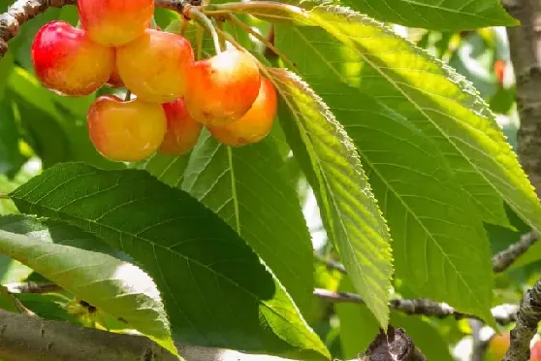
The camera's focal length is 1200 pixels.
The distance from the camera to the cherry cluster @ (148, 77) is 33 centimeters.
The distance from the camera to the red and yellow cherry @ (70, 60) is 33 centimeters.
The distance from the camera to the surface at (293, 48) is 39 centimeters.
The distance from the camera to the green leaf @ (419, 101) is 35 centimeters.
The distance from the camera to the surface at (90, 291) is 30 centimeters.
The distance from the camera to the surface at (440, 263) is 37 centimeters.
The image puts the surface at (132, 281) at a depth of 30 centimeters.
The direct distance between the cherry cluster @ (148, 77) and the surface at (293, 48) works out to 8 centimeters.
